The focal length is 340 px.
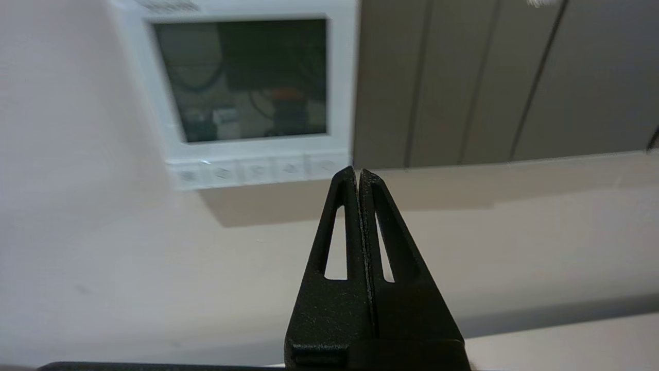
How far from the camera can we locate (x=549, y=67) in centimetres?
15.3

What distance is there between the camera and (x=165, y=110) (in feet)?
0.457

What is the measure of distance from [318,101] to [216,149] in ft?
0.172

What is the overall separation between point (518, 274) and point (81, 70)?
32.7cm

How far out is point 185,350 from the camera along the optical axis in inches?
11.21

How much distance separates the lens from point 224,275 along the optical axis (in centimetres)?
23.5

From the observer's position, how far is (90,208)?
7.37 inches

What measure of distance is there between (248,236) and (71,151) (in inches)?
4.09

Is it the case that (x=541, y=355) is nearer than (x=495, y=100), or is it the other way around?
(x=495, y=100)

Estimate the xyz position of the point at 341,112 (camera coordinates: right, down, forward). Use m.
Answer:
(0.005, -0.035, 0.150)

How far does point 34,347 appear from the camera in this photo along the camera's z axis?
25.5cm

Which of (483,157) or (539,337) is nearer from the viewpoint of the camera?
(483,157)

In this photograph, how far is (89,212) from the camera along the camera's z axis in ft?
0.618

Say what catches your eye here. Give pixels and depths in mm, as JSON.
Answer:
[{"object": "panel", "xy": [242, 154], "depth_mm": 158}]

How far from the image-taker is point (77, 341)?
0.847 ft

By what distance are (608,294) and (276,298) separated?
1.062 ft

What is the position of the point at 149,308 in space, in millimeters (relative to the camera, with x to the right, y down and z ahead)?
(-134, 88, 246)

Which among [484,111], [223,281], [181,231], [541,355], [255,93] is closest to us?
[255,93]
